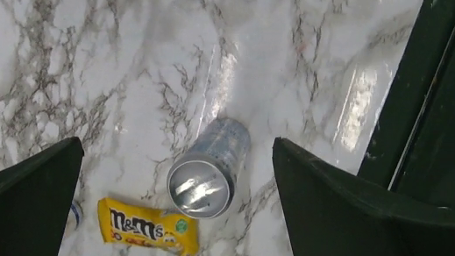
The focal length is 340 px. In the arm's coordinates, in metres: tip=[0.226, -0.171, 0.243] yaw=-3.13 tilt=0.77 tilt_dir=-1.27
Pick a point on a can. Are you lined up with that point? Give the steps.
Can: pixel (209, 168)
Spot straight below the gripper: (242, 90)
Gap right in the picture ≈ -0.005 m
Gap up in the picture ≈ -0.043 m
Picture right, in the arm's axes = (cos(yaw), sin(yaw)) = (cos(-3.13), sin(-3.13)) = (-1.000, -0.012)
Picture up, in the arm's axes = (-sin(yaw), cos(yaw)) = (0.012, -1.000)
Move = gap right × picture right + gap up × picture up = -0.005 × (-1.000, -0.012) + (-0.043) × (0.012, -1.000) = (0.004, 0.043) m
New position = tip + move = (0.226, -0.171) + (0.004, 0.043) = (0.230, -0.128) m
Distance to move = √(0.004² + 0.043²) = 0.043 m
Lined up (within 0.02 m)? 0.043 ≥ 0.02, so no
